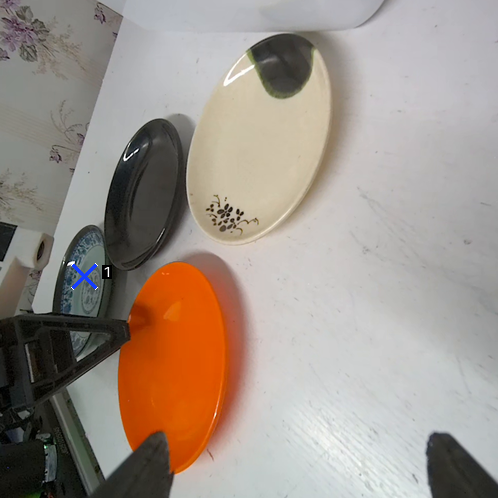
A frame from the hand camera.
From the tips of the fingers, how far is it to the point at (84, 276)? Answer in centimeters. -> roughly 44.4 centimeters
